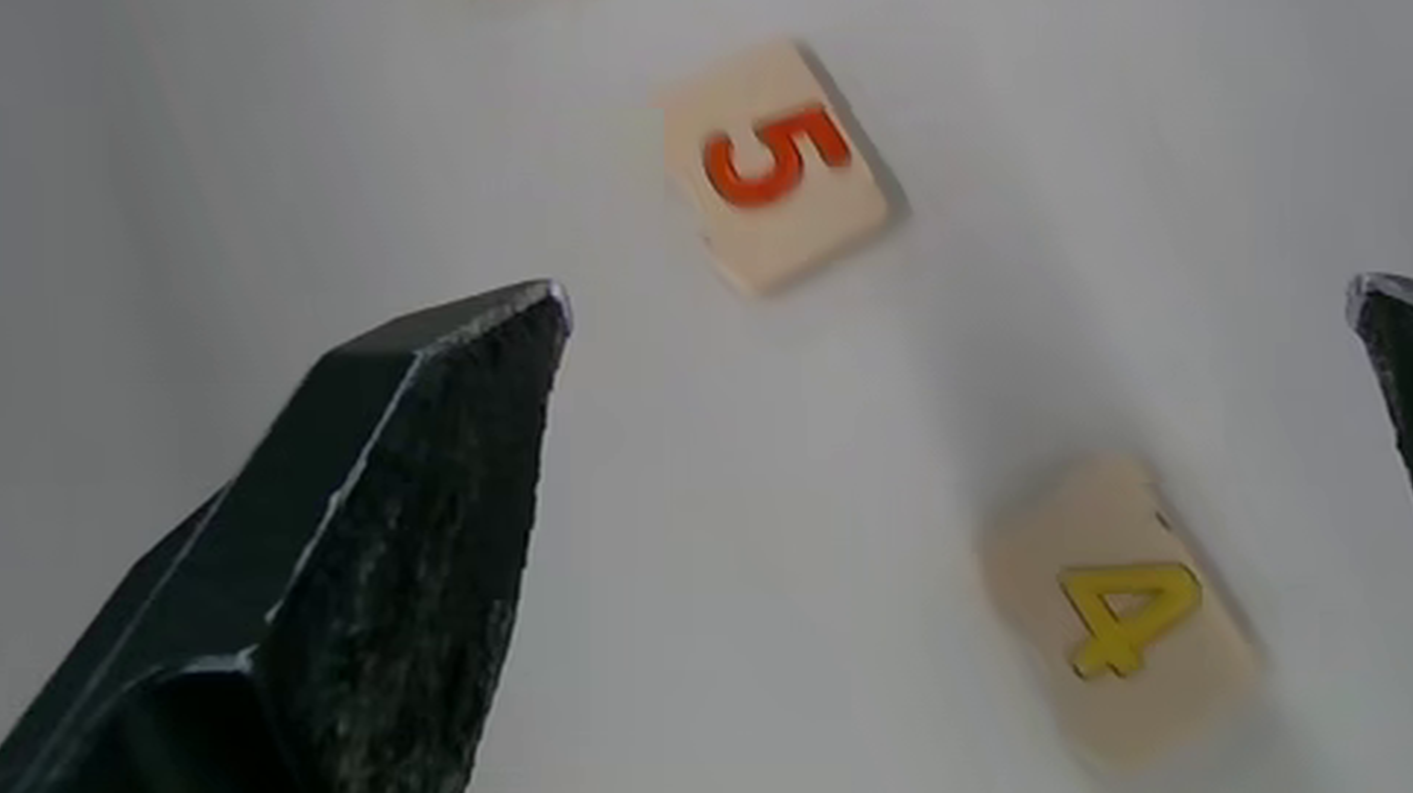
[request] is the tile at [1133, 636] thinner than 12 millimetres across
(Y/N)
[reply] N
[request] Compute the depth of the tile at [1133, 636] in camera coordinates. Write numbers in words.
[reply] one hundred sixty-three millimetres
